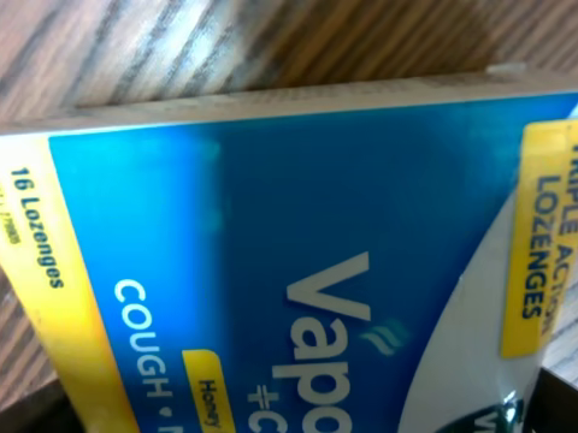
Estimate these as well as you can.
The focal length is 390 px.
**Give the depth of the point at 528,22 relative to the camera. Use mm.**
Approximately 65mm.

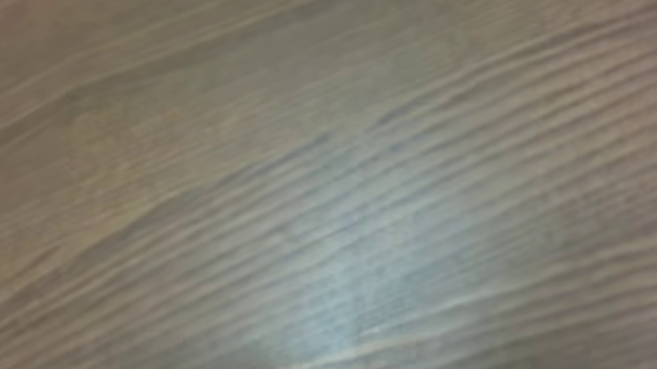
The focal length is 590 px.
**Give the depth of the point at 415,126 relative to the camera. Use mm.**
Approximately 358mm.

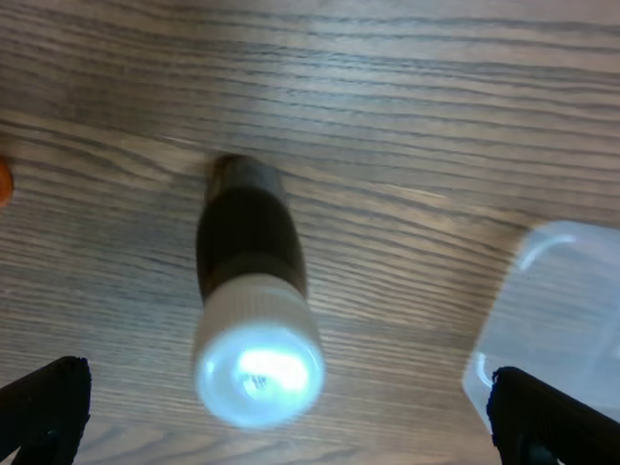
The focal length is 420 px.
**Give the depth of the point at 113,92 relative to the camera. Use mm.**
Approximately 164mm.

